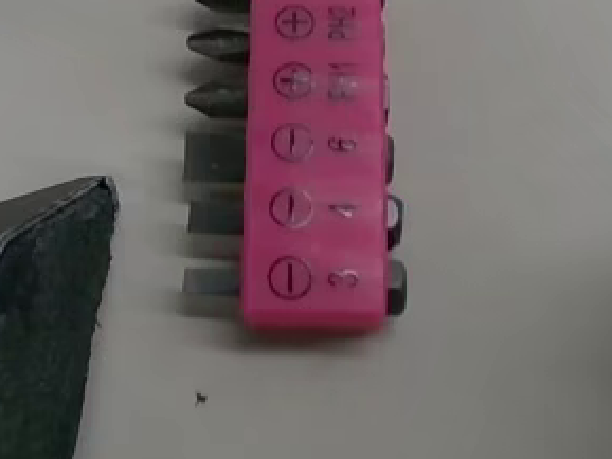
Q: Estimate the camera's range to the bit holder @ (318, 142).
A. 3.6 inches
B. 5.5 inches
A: A.
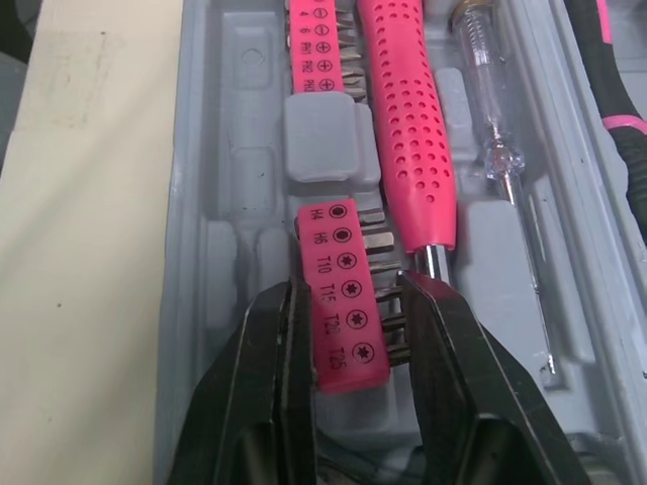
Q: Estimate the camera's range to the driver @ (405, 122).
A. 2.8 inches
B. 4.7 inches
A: B.
